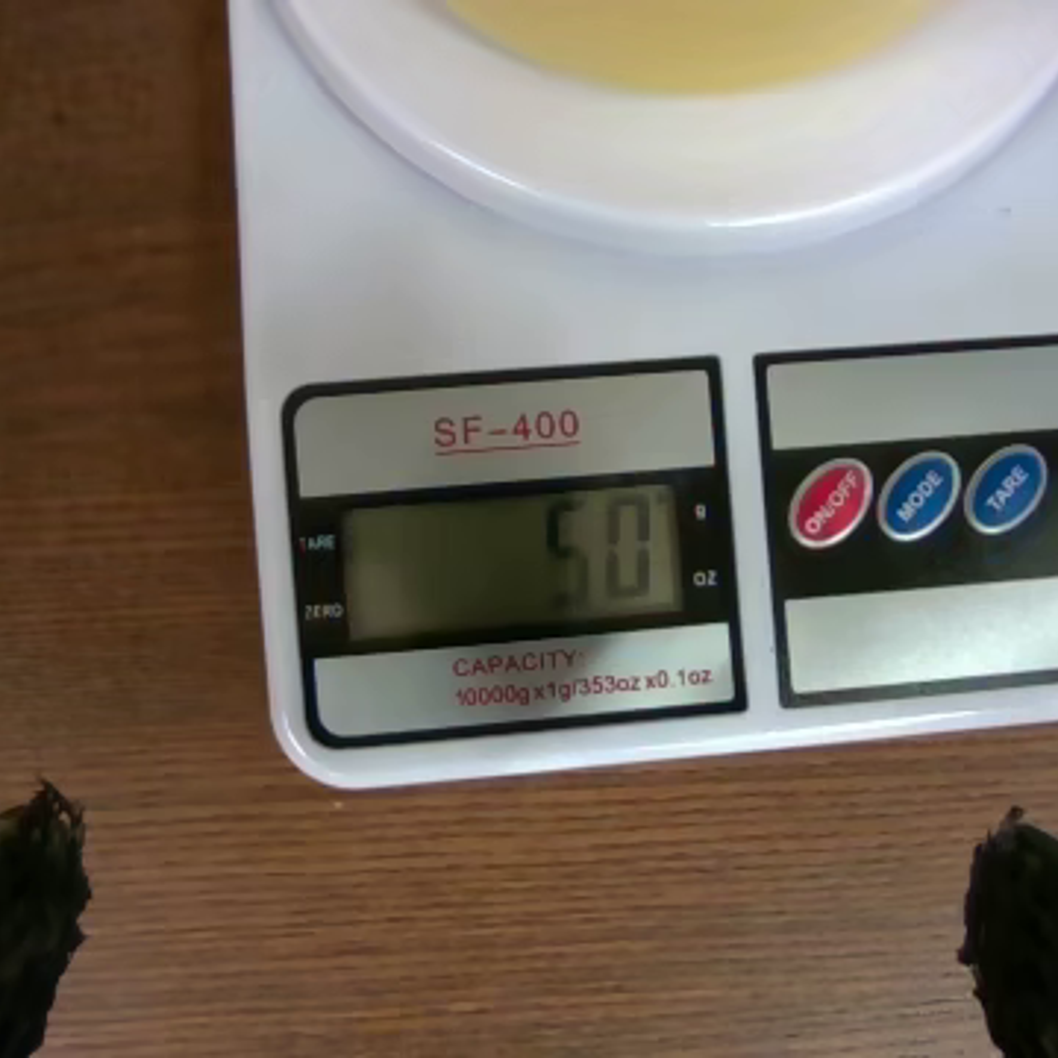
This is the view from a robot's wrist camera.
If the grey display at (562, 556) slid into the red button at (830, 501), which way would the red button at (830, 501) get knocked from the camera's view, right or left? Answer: right
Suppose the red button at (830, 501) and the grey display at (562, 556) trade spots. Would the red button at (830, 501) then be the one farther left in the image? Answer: yes
